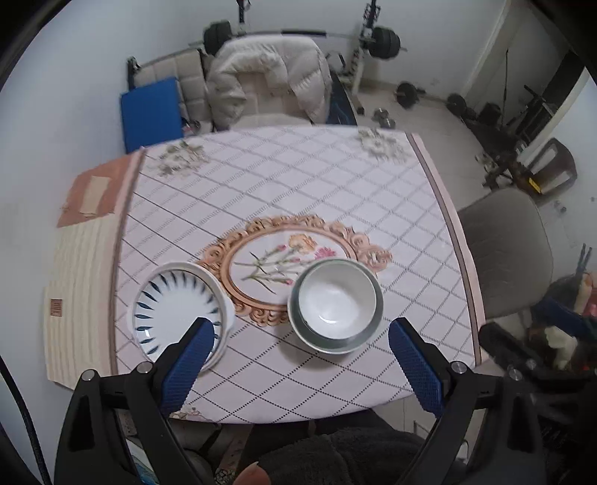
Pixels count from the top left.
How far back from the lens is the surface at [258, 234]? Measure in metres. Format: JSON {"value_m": 0.449}
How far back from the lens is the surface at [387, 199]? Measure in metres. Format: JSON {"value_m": 0.499}
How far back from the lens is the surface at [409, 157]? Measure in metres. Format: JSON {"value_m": 0.558}
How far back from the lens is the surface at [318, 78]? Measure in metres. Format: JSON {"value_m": 0.815}
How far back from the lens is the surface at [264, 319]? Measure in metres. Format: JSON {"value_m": 0.393}
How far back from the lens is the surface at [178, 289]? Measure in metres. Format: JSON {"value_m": 0.373}
